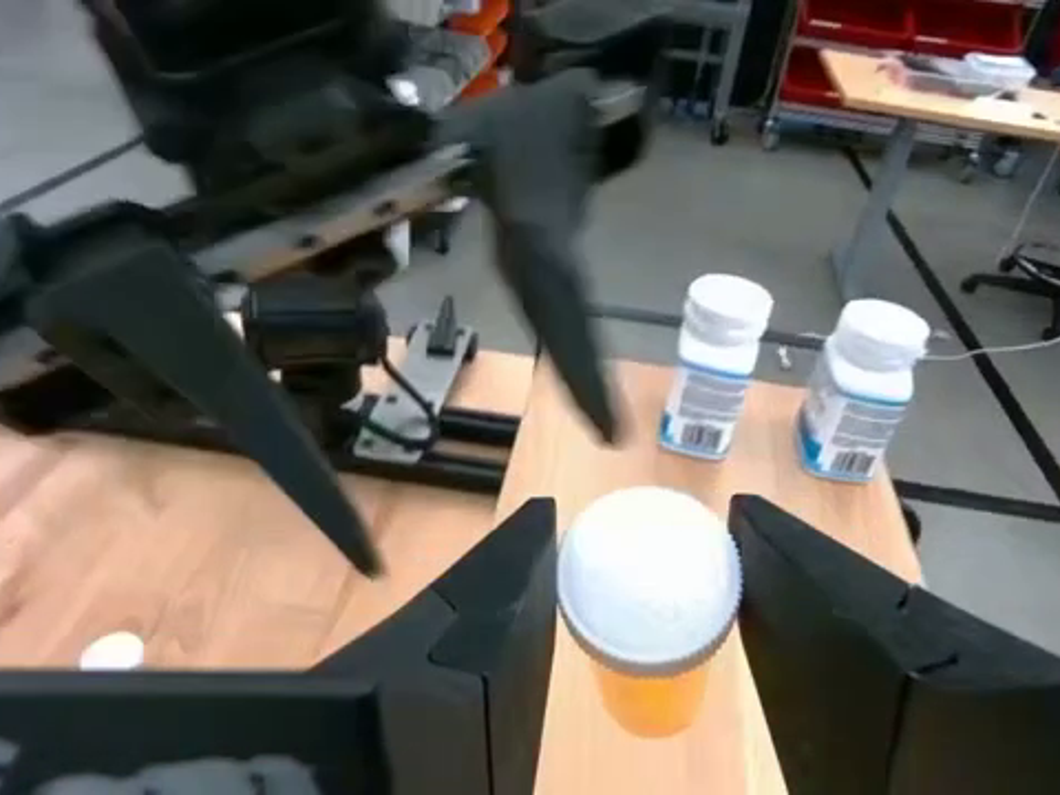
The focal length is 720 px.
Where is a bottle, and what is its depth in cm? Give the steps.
Position in the image: (860, 385)
Edge pixels: (831, 477), (889, 303)
Size in the image = √((889 - 831)² + (477 - 303)²) = 183 px
Physical size ≈ 8.9 cm
Distance = focal length · physical size / size in the image = 720 · 8.9 / 183 = 35.0 cm
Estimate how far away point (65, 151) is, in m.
2.829
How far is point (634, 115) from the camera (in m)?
0.193
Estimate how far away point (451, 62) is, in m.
2.524
